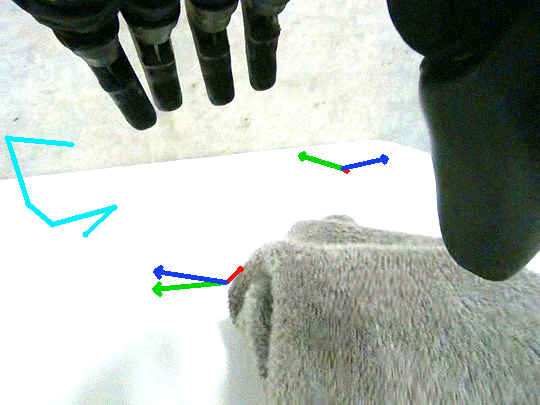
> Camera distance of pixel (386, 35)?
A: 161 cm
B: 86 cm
B: 86 cm
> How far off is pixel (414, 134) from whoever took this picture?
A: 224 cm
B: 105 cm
B: 105 cm
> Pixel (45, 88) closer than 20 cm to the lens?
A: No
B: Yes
A: No
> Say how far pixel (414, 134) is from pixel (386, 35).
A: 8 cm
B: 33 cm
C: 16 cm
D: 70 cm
B: 33 cm
